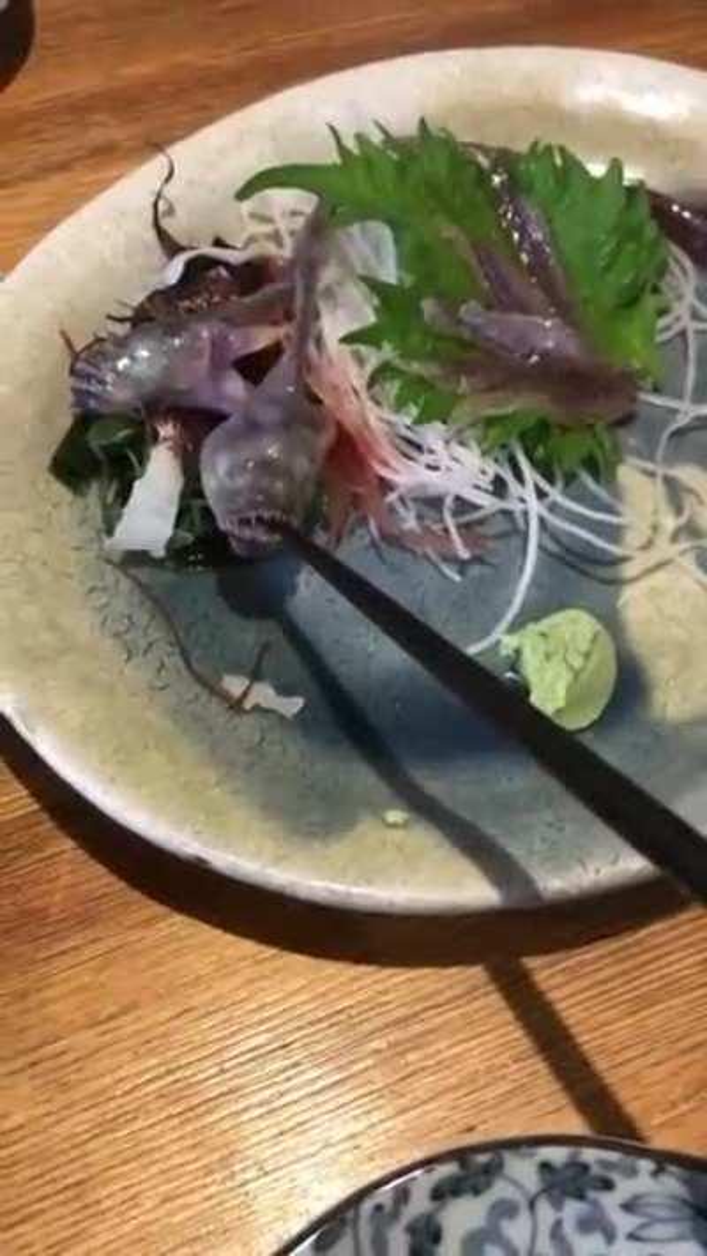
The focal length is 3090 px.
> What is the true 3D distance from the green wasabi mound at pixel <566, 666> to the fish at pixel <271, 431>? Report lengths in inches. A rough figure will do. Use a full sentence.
Going straight from the green wasabi mound at pixel <566, 666> to the fish at pixel <271, 431> covers 3 in.
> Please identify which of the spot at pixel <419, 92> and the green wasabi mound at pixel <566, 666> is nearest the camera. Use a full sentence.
Of the spot at pixel <419, 92> and the green wasabi mound at pixel <566, 666>, the one in front from the camera's view is the green wasabi mound at pixel <566, 666>.
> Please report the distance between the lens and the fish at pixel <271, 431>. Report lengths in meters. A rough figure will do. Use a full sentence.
In this image, the depth of the fish at pixel <271, 431> is roughly 0.68 m.
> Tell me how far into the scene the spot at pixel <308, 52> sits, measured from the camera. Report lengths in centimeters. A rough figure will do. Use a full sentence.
The distance from the camera to the spot at pixel <308, 52> is 81 cm.
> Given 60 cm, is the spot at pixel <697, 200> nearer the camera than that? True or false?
false
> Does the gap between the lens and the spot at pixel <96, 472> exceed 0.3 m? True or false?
true
